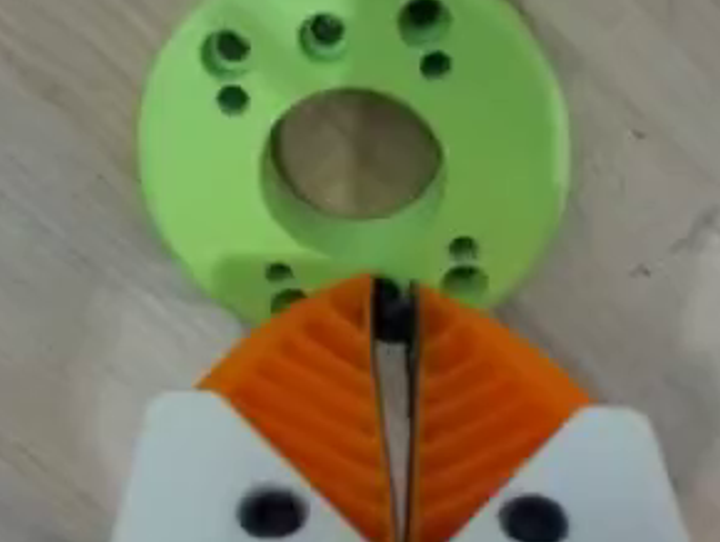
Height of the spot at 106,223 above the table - 0 inches
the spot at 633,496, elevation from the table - 4 inches
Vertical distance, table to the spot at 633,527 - 4 inches
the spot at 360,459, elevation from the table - 4 inches
